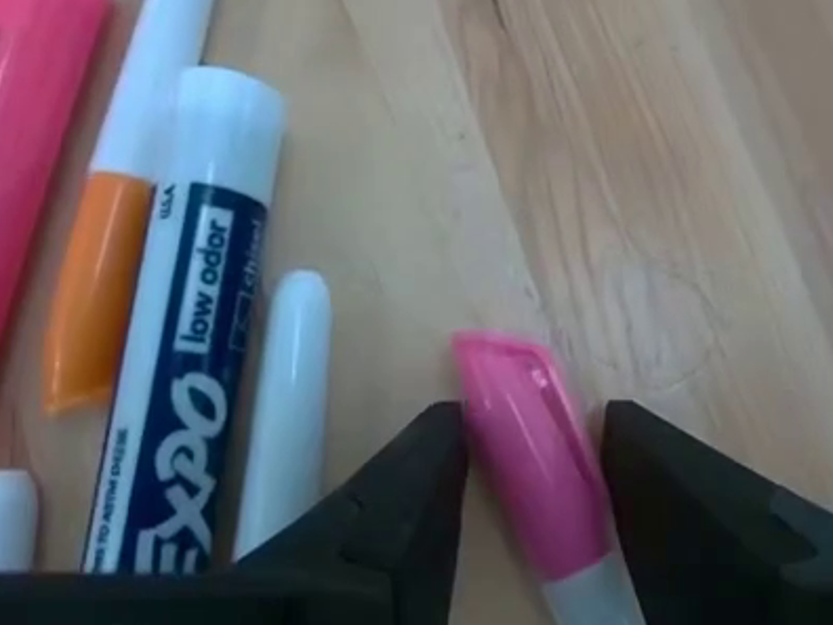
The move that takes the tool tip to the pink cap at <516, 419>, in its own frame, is 0.4 cm to the left, 0.8 cm up and 1.3 cm back.
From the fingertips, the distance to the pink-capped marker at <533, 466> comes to 1.6 cm.
